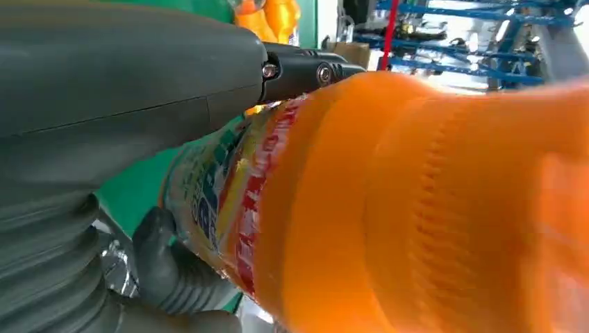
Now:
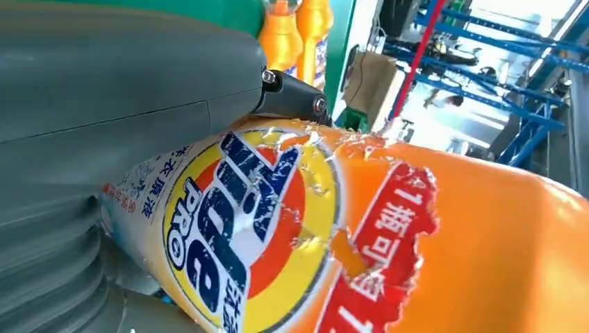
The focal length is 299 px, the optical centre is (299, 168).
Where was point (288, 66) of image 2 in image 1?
hidden
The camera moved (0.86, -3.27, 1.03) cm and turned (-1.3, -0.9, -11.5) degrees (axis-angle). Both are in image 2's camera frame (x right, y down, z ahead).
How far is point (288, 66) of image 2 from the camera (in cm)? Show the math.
Same point in image 1: hidden, so can't triangulate
Depth: about 50.3 cm
